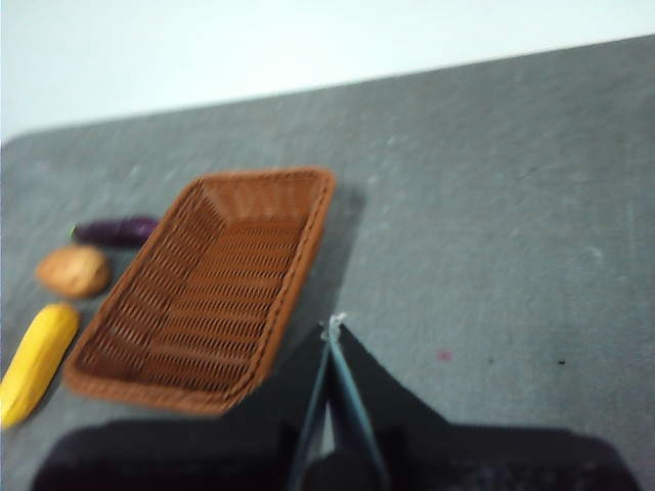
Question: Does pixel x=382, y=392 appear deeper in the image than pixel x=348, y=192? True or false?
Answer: false

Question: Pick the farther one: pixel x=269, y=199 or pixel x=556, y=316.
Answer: Pixel x=269, y=199 is the more distant one.

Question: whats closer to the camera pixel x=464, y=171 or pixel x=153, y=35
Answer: Pixel x=464, y=171, I think.

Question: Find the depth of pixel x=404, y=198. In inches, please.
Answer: Its depth is about 20.8 inches.

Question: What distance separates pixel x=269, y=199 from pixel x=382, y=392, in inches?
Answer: About 18.2 inches apart.

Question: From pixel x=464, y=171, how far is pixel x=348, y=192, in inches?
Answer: Best guess: 5.4 inches.

